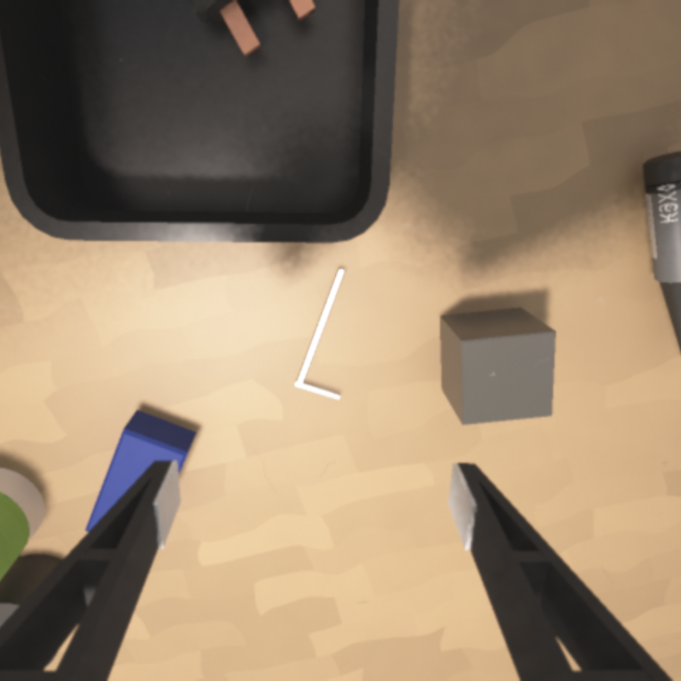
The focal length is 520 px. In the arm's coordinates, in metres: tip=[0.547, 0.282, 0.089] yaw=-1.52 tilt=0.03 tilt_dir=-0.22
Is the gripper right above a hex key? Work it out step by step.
Hex key: at (317, 338)
Spot straight below the gripper: (312, 328)
Offset right in the image ≈ 0.002 m
Offset up in the image ≈ -0.004 m
Image right, in the arm's axes = (cos(yaw), sin(yaw)) = (cos(-1.52), sin(-1.52)) = (0.051, -0.999)
Image up, in the arm's axes = (-sin(yaw), cos(yaw)) = (0.999, 0.051)
Move = offset right × image right + offset up × image up = 0.002 × (0.051, -0.999) + (-0.004) × (0.999, 0.051) = (-0.004, -0.002) m
Target = tip + move = (0.547, 0.282) + (-0.004, -0.002) = (0.543, 0.280) m
Distance to move = √((-0.004)² + (-0.002)²) = 0.004 m
Lined up (within 0.02 m)? 0.004 < 0.02, so yes
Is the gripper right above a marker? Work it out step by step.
Marker: at (677, 239)
Spot straight below the gripper: (312, 328)
Offset right in the image ≈ 0.141 m
Offset up in the image ≈ 0.043 m
Image right, in the arm's axes = (cos(yaw), sin(yaw)) = (cos(-1.52), sin(-1.52)) = (0.051, -0.999)
Image up, in the arm's axes = (-sin(yaw), cos(yaw)) = (0.999, 0.051)
Move = offset right × image right + offset up × image up = 0.141 × (0.051, -0.999) + 0.043 × (0.999, 0.051) = (0.050, -0.139) m
Target = tip + move = (0.547, 0.282) + (0.050, -0.139) = (0.597, 0.143) m
Distance to move = √(0.050² + (-0.139)²) = 0.148 m
Lined up (within 0.02 m)? 0.148 ≥ 0.02, so no
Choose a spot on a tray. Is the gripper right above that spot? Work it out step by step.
Tray: at (192, 118)
Spot straight below the gripper: (312, 328)
Offset right in the image ≈ -0.048 m
Offset up in the image ≈ 0.084 m
Image right, in the arm's axes = (cos(yaw), sin(yaw)) = (cos(-1.52), sin(-1.52)) = (0.051, -0.999)
Image up, in the arm's axes = (-sin(yaw), cos(yaw)) = (0.999, 0.051)
Move = offset right × image right + offset up × image up = -0.048 × (0.051, -0.999) + 0.084 × (0.999, 0.051) = (0.081, 0.052) m
Target = tip + move = (0.547, 0.282) + (0.081, 0.052) = (0.628, 0.334) m
Distance to move = √(0.081² + 0.052²) = 0.096 m
Lined up (within 0.02 m)? 0.096 ≥ 0.02, so no
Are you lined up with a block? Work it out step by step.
Block: at (497, 365)
Spot straight below the gripper: (312, 328)
Offset right in the image ≈ 0.070 m
Offset up in the image ≈ -0.004 m
Image right, in the arm's axes = (cos(yaw), sin(yaw)) = (cos(-1.52), sin(-1.52)) = (0.051, -0.999)
Image up, in the arm's axes = (-sin(yaw), cos(yaw)) = (0.999, 0.051)
Move = offset right × image right + offset up × image up = 0.070 × (0.051, -0.999) + (-0.004) × (0.999, 0.051) = (0.000, -0.070) m
Target = tip + move = (0.547, 0.282) + (0.000, -0.070) = (0.547, 0.212) m
Distance to move = √(0.000² + (-0.070)²) = 0.070 m
Lined up (within 0.02 m)? 0.070 ≥ 0.02, so no
